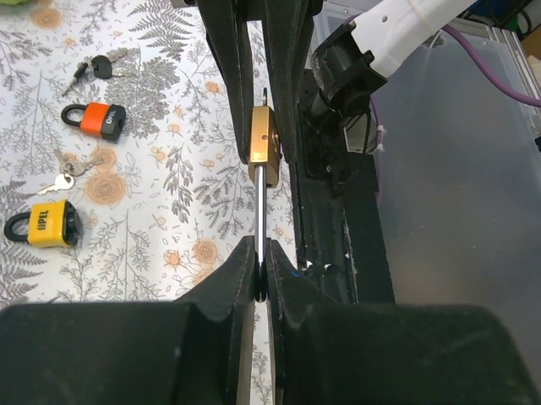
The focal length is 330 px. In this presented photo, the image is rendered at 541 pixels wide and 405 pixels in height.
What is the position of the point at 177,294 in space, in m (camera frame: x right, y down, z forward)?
(-0.097, 0.099, 0.369)

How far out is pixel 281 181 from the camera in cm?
45.7

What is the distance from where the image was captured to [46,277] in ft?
1.12

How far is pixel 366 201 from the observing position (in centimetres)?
48.0

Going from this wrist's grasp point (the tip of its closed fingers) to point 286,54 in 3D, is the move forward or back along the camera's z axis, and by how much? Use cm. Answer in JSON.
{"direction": "back", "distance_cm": 2.2}

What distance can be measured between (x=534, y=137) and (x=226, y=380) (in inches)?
31.96

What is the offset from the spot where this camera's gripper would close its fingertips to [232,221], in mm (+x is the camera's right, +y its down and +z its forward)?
(-38, 2, 269)

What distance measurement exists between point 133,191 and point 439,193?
1.504 feet

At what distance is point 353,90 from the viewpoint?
15.55 inches

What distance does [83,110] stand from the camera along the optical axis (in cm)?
42.2

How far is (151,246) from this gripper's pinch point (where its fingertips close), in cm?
26.6

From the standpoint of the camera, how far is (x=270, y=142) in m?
0.14

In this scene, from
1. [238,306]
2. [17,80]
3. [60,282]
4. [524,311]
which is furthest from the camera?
[524,311]

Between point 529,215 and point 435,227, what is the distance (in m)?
0.20

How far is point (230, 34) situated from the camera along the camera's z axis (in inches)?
4.89

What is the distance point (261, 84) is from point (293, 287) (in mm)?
475

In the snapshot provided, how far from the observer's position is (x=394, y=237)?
1.547ft

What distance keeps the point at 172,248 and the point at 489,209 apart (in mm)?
504

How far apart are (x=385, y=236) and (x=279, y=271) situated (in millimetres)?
402

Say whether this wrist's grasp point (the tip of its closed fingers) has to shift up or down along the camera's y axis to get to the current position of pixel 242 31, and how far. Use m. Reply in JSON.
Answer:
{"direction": "up", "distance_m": 0.086}

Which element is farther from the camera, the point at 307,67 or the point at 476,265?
the point at 307,67

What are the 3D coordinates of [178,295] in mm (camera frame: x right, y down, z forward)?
(-95, 101, 369)

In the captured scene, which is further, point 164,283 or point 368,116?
point 368,116

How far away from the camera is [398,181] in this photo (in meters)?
0.51

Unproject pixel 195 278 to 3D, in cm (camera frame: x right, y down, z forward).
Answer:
(-7.8, 8.3, 38.1)

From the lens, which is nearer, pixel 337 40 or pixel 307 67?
pixel 337 40

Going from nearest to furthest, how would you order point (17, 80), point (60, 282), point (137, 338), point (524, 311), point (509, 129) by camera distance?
point (137, 338), point (60, 282), point (17, 80), point (524, 311), point (509, 129)
